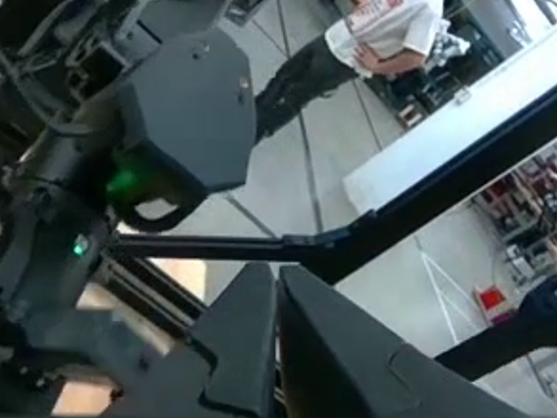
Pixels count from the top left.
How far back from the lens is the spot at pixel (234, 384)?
6.4 cm
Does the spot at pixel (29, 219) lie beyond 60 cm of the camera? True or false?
false
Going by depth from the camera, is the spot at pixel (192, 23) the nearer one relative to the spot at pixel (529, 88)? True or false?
true
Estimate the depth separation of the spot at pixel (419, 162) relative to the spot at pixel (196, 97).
383.8 cm
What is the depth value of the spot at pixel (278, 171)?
365.5 cm
